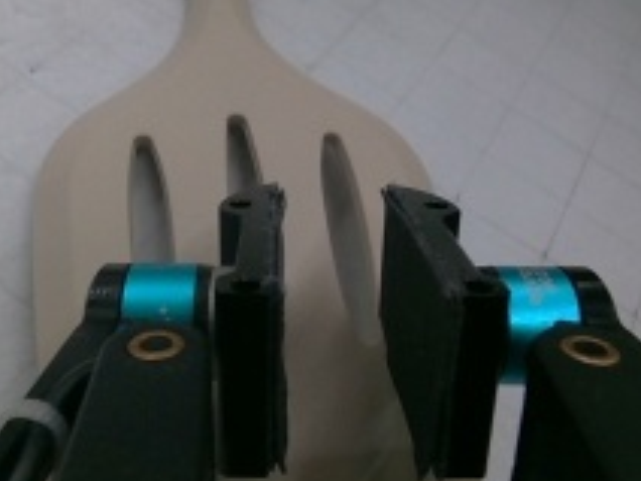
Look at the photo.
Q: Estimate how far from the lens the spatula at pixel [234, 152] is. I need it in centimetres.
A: 14.3
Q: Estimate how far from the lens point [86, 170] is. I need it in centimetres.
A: 12.3
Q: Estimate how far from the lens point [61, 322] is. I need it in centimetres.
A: 11.2
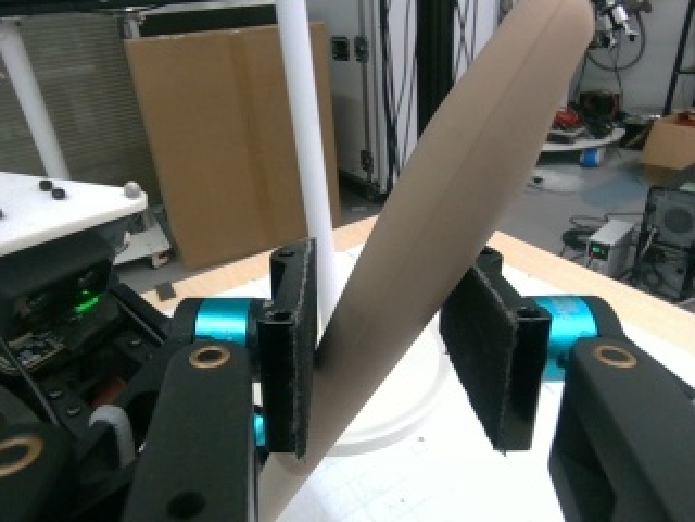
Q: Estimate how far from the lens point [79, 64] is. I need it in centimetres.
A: 207.7
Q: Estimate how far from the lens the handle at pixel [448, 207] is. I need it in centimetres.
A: 7.5
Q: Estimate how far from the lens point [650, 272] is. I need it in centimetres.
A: 158.7
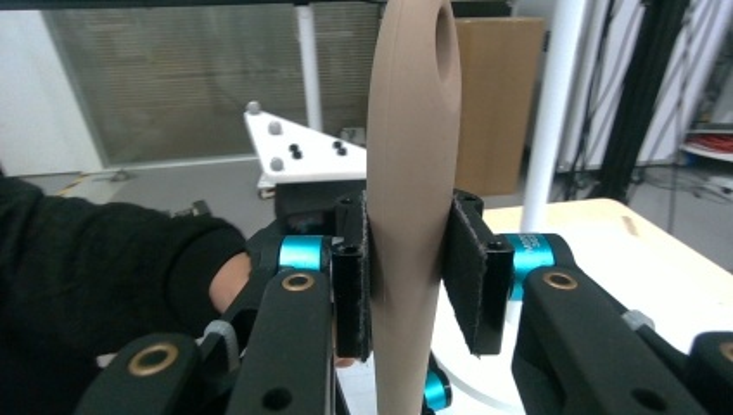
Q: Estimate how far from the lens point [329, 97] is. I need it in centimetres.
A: 257.4
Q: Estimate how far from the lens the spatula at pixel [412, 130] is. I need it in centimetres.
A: 8.2
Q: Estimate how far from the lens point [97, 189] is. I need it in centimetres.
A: 243.3
